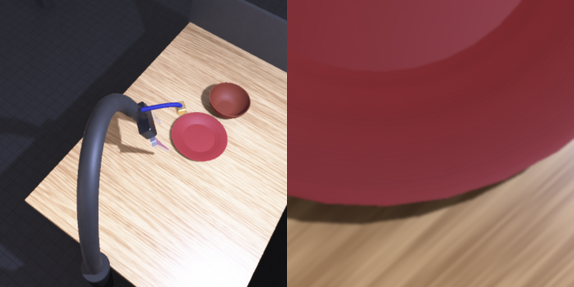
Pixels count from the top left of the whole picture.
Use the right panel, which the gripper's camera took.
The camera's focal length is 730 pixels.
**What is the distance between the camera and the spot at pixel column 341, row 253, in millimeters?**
238 mm

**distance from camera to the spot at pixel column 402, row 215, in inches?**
9.5 in

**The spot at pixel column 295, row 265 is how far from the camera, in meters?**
0.238 m

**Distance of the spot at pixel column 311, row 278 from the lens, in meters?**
0.237 m

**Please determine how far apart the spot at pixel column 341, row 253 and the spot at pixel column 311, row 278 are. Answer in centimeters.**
1.3 cm

